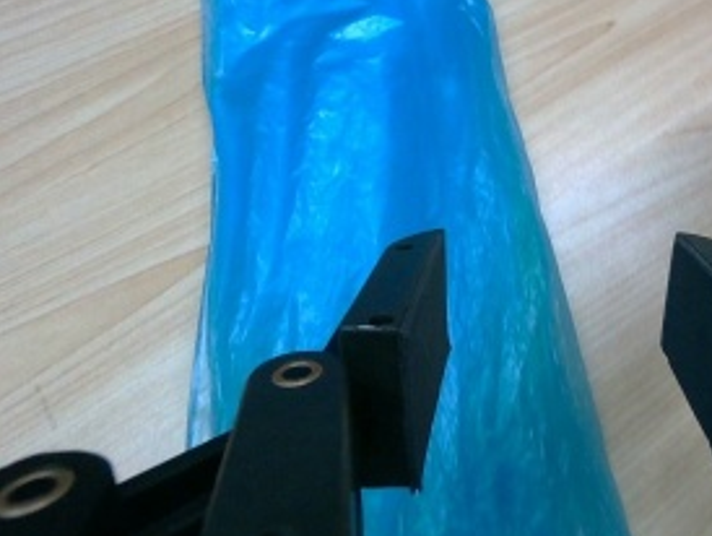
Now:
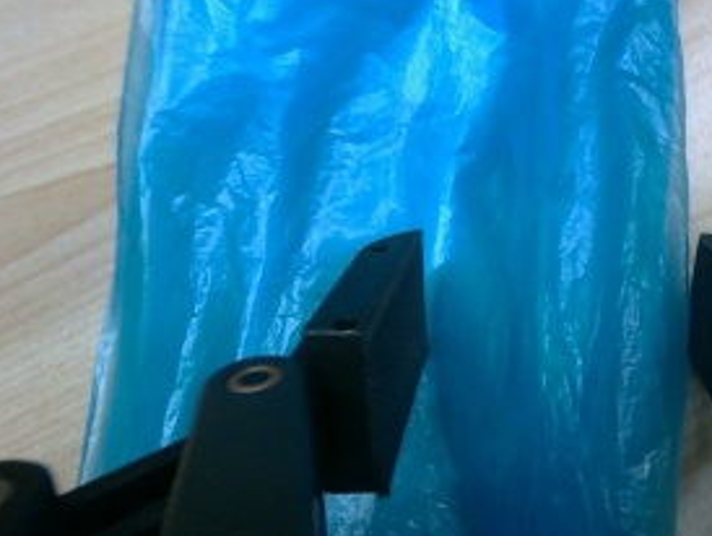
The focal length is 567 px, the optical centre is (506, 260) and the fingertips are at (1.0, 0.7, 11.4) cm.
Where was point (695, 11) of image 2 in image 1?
[530, 122]
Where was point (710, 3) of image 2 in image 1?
[538, 118]
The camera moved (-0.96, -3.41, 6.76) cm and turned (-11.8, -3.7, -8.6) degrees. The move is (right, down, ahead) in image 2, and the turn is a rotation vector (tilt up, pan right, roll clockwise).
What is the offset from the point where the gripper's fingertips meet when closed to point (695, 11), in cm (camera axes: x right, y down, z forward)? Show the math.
Same point in image 1: (530, 122)
Lens distortion: small
Corrected for the turn = (530, 122) rotated by (11.8, 3.7, 8.6) degrees = (601, -2)
Parallax in x = 601 - 695 = -94 px
Pixels from centre = 601 - 506 = 95 px
Depth = (focal length × move right - pixels from centre × move ahead) / parallax = (567 × (-0.96) - 95 × 6.76) / (-94) = (-544.32 - 642.2) / (-94) = -1186.52 / (-94) = 12.6 cm
Right of the camera = (x - centre x) × depth / focal length = (695 - 506) × 12.6 / 567 = 4.2 cm
Down from the camera = (y - centre y) × depth / focal length = (11 - 260) × 12.6 / 567 = -5.5 cm
Offset = (right, down, depth) - fingertips = (4.2, -5.5, 12.6) - (1.0, 0.7, 11.4) = (3.2, -6.2, 1.2) cm
Between the fingers? no
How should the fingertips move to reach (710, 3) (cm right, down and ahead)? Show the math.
Same point in image 1: (538, 118)
Lens distortion: small
Corrected for the turn = (538, 118) rotated by (11.8, 3.7, 8.6) degrees = (611, -6)
Parallax in x = 611 - 710 = -99 px
Pixels from centre = 611 - 506 = 105 px
Depth = (focal length × move right - pixels from centre × move ahead) / parallax = (567 × (-0.96) - 105 × 6.76) / (-99) = (-544.32 - 709.8) / (-99) = -1254.12 / (-99) = 12.7 cm
Right of the camera = (x - centre x) × depth / focal length = (710 - 506) × 12.7 / 567 = 4.6 cm
Down from the camera = (y - centre y) × depth / focal length = (3 - 260) × 12.7 / 567 = -5.8 cm
Offset = (right, down, depth) - fingertips = (4.6, -5.8, 12.7) - (1.0, 0.7, 11.4) = (3.6, -6.5, 1.3) cm
Between the fingers? no
